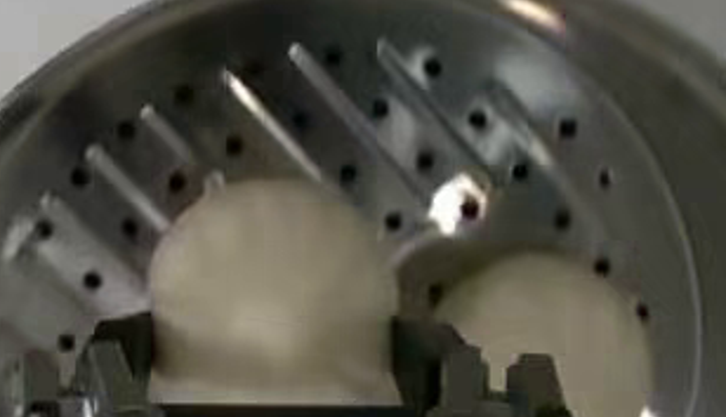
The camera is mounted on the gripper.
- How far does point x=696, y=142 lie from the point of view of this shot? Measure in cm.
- Approx. 26.3cm.
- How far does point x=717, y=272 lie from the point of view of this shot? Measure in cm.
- Approx. 29.5cm.
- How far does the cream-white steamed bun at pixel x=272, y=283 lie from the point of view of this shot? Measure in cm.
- Approx. 22.6cm.
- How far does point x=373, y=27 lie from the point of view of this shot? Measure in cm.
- Approx. 25.9cm.
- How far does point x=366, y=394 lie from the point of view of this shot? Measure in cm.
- Approx. 23.0cm.
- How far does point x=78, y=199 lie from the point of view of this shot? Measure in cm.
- Approx. 25.2cm.
